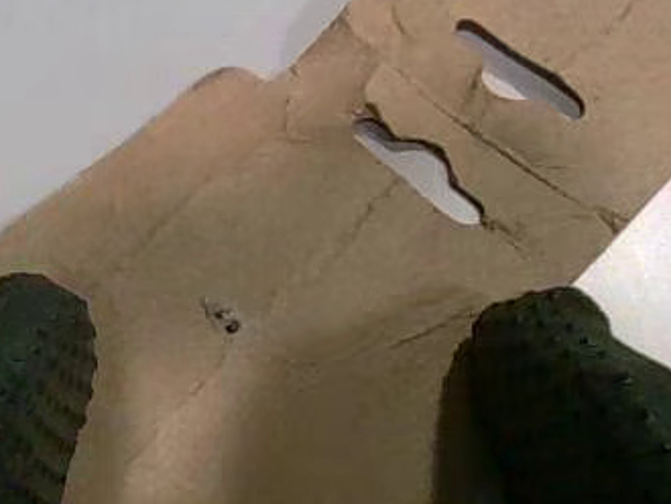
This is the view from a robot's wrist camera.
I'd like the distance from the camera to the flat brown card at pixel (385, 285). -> 10.9 centimeters
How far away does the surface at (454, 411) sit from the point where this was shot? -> 10.2 centimeters
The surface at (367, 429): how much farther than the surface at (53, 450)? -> 2.2 centimeters
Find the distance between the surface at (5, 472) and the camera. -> 6.4 centimeters
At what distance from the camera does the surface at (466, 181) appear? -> 11.6 centimeters
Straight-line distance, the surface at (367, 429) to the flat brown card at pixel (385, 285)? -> 1.9 centimeters
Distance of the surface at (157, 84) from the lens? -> 11.9 centimeters
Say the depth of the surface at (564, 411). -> 8.2 centimeters
